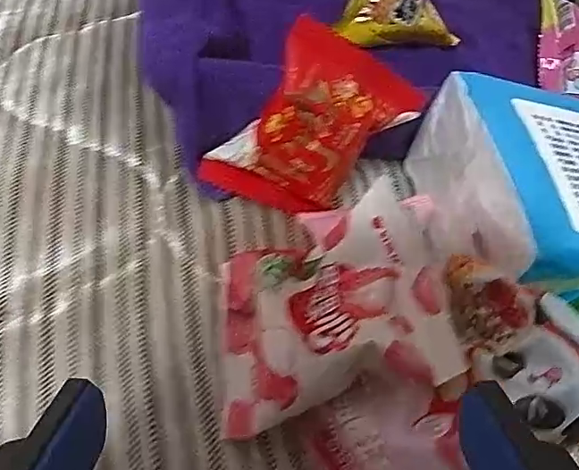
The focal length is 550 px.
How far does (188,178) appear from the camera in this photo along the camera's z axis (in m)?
0.210

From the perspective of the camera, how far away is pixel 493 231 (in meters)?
0.183

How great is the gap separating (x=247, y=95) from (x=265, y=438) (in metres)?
0.119

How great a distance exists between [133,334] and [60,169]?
7.4 cm

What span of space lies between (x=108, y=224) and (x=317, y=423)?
0.325ft

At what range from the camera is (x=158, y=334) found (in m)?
0.170

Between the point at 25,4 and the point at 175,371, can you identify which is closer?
the point at 175,371

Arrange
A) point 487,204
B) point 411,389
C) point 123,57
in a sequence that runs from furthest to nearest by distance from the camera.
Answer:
point 123,57
point 487,204
point 411,389

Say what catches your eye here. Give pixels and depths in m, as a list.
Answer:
- blue box (569, 167): 0.187 m
- red packet (319, 122): 0.185 m

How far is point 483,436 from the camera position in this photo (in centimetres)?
9.6

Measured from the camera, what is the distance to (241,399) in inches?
6.23

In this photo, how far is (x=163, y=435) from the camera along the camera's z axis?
151mm

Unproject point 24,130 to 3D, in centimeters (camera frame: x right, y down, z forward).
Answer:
(-10.7, -4.2, 20.2)

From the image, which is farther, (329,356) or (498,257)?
(498,257)

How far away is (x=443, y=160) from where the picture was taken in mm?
213

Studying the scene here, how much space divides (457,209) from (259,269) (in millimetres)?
81

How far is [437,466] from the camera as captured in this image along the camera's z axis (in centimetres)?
13.2

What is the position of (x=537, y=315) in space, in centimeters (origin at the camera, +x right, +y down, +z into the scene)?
(6.9, 2.2, 14.1)
